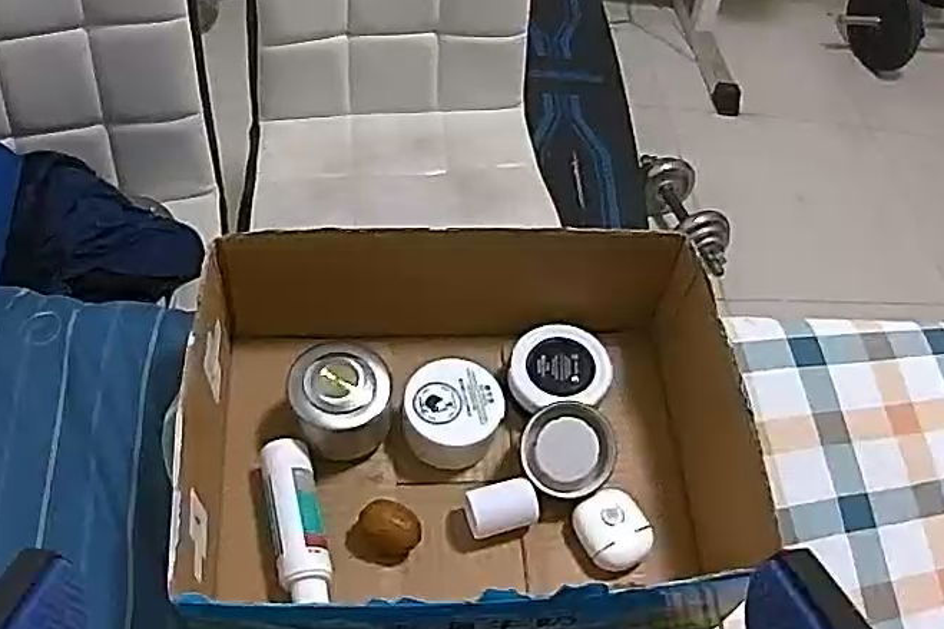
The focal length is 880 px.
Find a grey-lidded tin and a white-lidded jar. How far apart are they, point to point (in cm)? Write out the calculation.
Grey-lidded tin: at (567, 449), depth ≈ 56.3 cm
White-lidded jar: at (451, 409), depth ≈ 57.8 cm
Gap in the image plane ≈ 7.9 cm
Depth gap = 57.8 − 56.3 = 1.5 cm
Straight-line distance = √(gap in the image plane² + depth gap²) = √(7.9² + 1.5²) = 8.0 cm
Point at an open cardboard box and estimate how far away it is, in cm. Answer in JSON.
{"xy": [735, 424], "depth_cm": 51.3}
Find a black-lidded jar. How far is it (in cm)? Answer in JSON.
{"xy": [559, 364], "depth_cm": 61.1}
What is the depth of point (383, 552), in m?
0.54
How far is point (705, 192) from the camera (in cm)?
182.1
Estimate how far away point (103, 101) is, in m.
1.04
